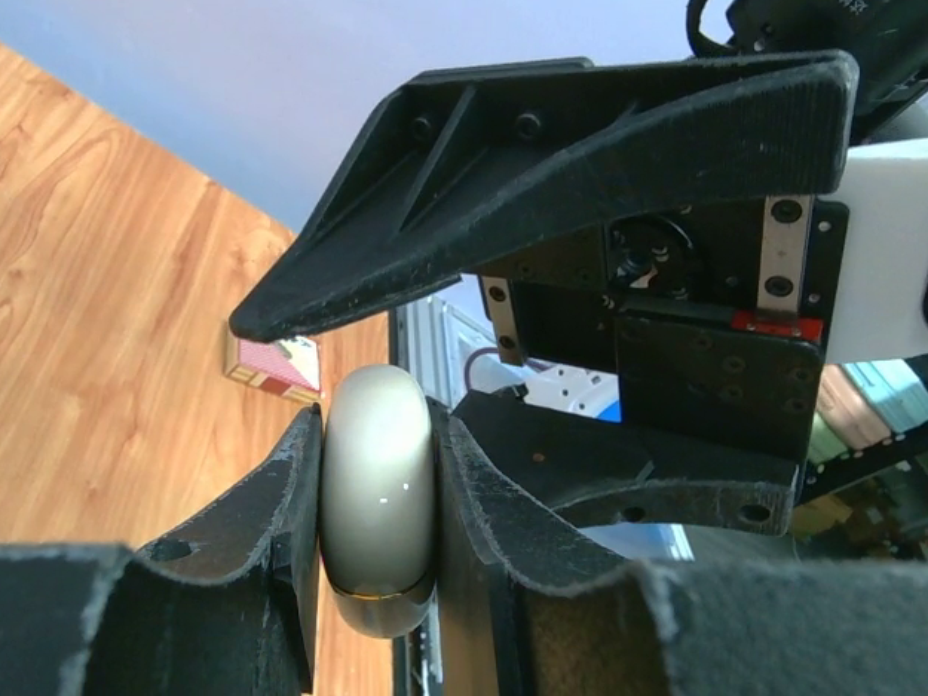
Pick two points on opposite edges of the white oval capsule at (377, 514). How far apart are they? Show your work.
Physical size ≈ 5.3 cm
Opposite edges: (377, 365), (377, 635)
Apparent size = 635 - 365 = 270 px
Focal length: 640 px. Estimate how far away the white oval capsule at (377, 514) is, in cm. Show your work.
Depth = focal length × physical size / apparent size = 640 × 5.3 / 270 = 12.6 cm
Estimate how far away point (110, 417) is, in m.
0.47
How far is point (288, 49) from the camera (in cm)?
68.2
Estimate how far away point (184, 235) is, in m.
0.64
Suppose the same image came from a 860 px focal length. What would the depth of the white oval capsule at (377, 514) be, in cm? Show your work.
Depth = focal length × physical size / apparent size = 860 × 5.3 / 270 = 16.9 cm
